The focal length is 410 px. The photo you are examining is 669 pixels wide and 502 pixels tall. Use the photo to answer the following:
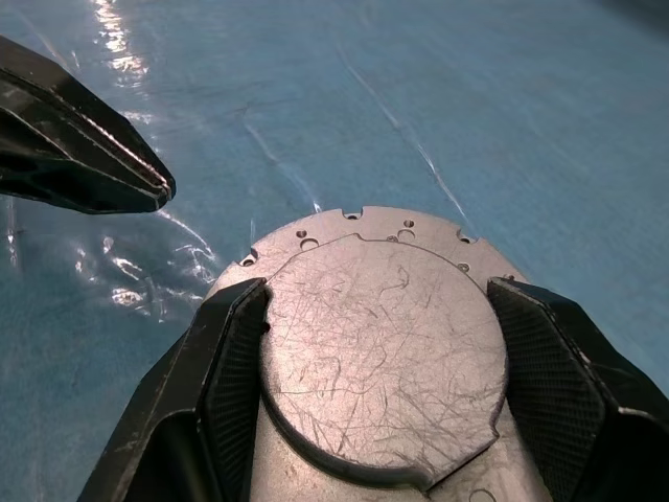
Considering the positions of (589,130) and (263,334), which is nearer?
(263,334)

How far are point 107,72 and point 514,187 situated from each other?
21.4 cm

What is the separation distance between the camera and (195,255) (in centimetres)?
15.0

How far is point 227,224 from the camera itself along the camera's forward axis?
160mm

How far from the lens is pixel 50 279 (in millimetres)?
139

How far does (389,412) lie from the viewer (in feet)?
0.26

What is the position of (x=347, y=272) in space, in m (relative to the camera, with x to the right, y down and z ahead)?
(0.004, 0.004, 0.101)

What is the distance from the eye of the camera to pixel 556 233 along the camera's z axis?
0.566 feet

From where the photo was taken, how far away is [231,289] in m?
0.10

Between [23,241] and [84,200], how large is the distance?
0.08 m

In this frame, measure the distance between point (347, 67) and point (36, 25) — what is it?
18.3 cm

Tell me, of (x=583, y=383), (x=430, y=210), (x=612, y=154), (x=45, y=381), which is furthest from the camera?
(x=612, y=154)

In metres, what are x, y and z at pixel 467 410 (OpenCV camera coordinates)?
(0.026, 0.030, 0.078)

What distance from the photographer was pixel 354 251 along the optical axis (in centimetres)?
10.5

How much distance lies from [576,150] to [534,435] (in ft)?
0.59

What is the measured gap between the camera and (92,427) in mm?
113

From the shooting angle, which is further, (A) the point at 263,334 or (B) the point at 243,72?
(B) the point at 243,72

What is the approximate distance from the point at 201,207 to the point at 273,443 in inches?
4.25

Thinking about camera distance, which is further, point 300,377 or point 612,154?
point 612,154

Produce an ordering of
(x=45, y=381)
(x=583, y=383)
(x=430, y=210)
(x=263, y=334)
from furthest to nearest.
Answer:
(x=430, y=210)
(x=45, y=381)
(x=263, y=334)
(x=583, y=383)

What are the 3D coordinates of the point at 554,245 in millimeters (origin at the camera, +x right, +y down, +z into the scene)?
(92, -4, 168)

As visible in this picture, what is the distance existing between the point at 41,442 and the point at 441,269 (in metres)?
0.12

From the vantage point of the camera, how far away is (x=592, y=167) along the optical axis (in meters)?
0.20
